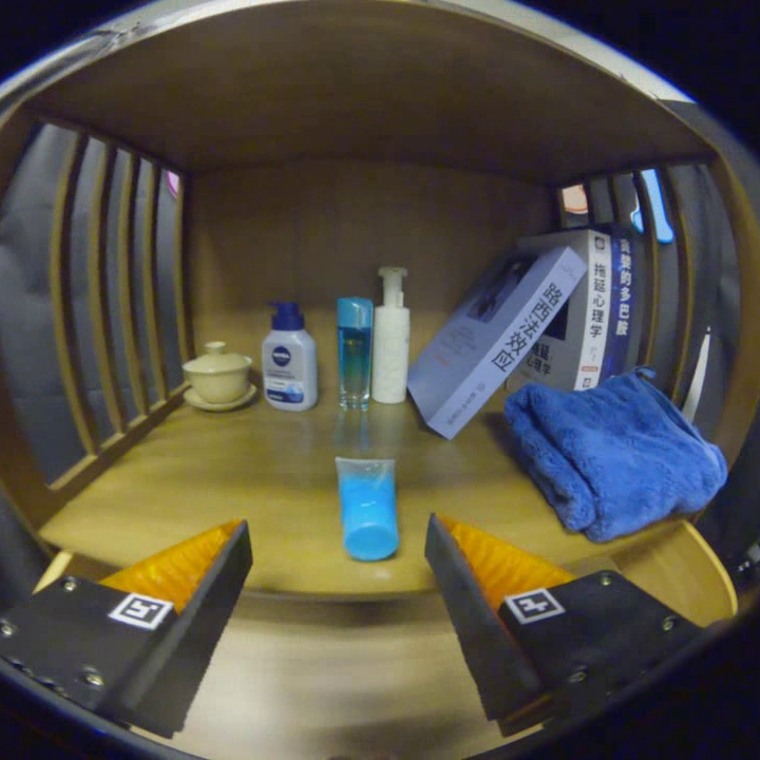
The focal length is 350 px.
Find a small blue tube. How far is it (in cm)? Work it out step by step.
Location: (374, 492)
Endpoints: (341, 510), (395, 506)
Apparent span = sqrt((395 - 341)**2 + (510 - 506)**2) = 54 px
Physical span ~ 3.1 cm
Depth = focal length * physical span / apparent span = 350 * 3.1 / 54 = 20.1 cm
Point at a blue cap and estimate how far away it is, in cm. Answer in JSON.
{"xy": [356, 307], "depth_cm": 39.1}
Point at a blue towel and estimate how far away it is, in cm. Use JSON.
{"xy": [627, 468], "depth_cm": 16.6}
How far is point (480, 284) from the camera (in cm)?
42.6
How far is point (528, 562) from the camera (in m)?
0.096
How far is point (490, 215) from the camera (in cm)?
40.9
